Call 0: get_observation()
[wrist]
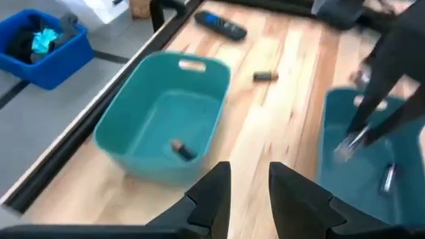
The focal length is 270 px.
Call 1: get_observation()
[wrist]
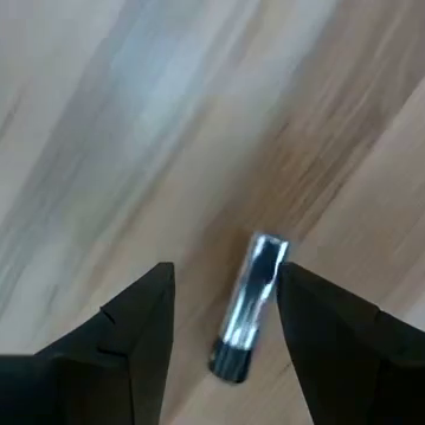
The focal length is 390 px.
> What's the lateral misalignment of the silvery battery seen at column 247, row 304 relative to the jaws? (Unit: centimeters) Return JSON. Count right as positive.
{"right_cm": 0.9}
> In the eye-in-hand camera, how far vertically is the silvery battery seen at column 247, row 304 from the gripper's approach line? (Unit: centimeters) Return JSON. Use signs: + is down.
{"down_cm": 1.3}
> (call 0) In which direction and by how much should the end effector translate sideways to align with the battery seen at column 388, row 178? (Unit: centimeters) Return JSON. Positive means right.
{"right_cm": 22.3}
